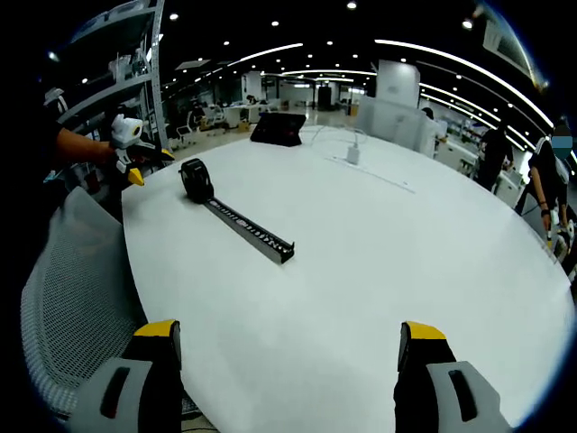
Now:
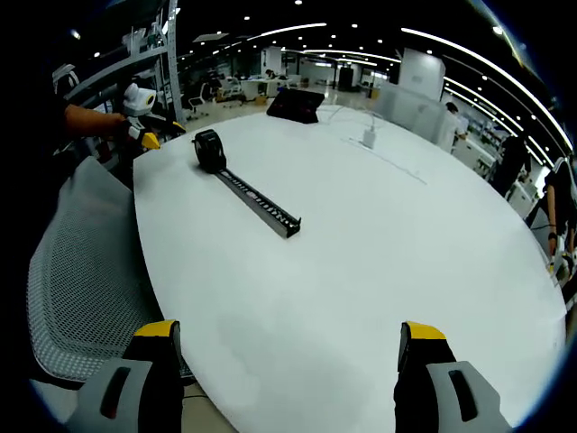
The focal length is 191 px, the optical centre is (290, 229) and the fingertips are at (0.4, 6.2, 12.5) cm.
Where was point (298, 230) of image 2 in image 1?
[292, 255]
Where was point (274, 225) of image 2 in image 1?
[267, 251]
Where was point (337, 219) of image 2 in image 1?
[330, 240]
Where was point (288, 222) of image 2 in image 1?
[281, 247]
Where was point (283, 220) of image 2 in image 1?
[276, 246]
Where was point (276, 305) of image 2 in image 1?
[275, 324]
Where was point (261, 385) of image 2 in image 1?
[261, 395]
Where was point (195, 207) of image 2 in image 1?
[185, 237]
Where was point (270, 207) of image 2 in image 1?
[261, 234]
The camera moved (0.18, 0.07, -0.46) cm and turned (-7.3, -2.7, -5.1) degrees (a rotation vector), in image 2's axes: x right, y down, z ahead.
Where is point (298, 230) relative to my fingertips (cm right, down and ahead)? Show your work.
Match in image 1: (292, 255)
Lens distortion: small
Corrected for the turn = (292, 255) rotated by (7.3, 2.7, 5.1) degrees = (300, 231)
Disparity in x = 300 − 298 = 2 px, too small to triangulate
Depth ≈ 26.3 cm
Right of the camera = (x − centre x) × depth ÷ focal length = (298 − 290) × 26.3 ÷ 191 = 1.1 cm
Down from the camera = (y − centre y) × depth ÷ focal length = (230 − 229) × 26.3 ÷ 191 = 0.1 cm
Offset = (right, down, depth) − fingertips = (1.1, 0.1, 26.3) − (0.4, 6.2, 12.5) = (0.7, -6.1, 13.8) cm
Between the fingers? no
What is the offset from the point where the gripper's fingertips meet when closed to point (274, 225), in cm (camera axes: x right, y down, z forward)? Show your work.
Match in image 1: (267, 251)
Lens distortion: small
Corrected for the turn = (267, 251) rotated by (7.3, 2.7, 5.1) degrees = (275, 225)
Disparity in x = 275 − 274 = 1 px, too small to triangulate
Depth ≈ 26.7 cm
Right of the camera = (x − centre x) × depth ÷ focal length = (274 − 290) × 26.7 ÷ 191 = -2.2 cm
Down from the camera = (y − centre y) × depth ÷ focal length = (225 − 229) × 26.7 ÷ 191 = -0.6 cm
Offset = (right, down, depth) − fingertips = (-2.2, -0.6, 26.7) − (0.4, 6.2, 12.5) = (-2.6, -6.8, 14.2) cm
Between the fingers? no
